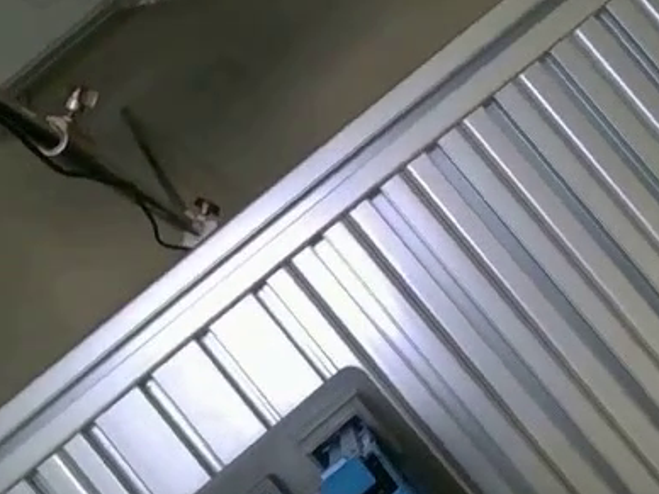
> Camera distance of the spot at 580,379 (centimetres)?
Approx. 34.5 centimetres
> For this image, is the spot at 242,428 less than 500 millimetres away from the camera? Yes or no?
Yes
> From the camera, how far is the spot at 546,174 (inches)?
Approx. 14.5 inches
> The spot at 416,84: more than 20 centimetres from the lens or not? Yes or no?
Yes
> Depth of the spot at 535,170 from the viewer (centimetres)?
Approx. 36.9 centimetres
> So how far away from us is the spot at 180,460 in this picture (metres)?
Approx. 0.346 metres
